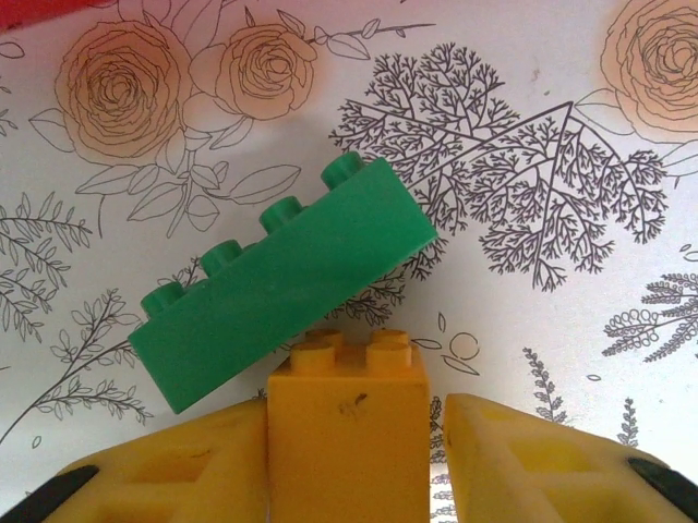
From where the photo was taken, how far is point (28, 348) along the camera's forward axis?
122 mm

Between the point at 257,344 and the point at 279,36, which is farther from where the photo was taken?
the point at 279,36

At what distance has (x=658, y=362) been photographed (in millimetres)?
106

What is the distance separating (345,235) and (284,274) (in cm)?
1.4

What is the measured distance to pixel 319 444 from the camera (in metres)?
0.084

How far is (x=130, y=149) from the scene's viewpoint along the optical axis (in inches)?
4.64

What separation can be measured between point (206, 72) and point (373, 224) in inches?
2.83

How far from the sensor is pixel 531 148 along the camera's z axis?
0.356 ft

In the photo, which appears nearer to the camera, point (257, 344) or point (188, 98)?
point (257, 344)

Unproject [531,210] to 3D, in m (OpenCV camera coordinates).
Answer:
(0.046, -0.013, 0.109)

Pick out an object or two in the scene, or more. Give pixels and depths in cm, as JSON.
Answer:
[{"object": "orange-yellow lego", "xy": [347, 421], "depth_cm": 8.3}, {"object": "long green lego", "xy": [285, 283], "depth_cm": 8.2}]

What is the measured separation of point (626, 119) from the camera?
10.6cm

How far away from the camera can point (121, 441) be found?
0.119 meters

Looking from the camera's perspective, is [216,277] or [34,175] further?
[34,175]

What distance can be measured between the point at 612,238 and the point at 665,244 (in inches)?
0.51

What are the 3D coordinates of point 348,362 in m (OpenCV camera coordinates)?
(-0.001, 0.022, 0.095)

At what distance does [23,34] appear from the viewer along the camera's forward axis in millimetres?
120

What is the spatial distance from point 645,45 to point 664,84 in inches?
0.43
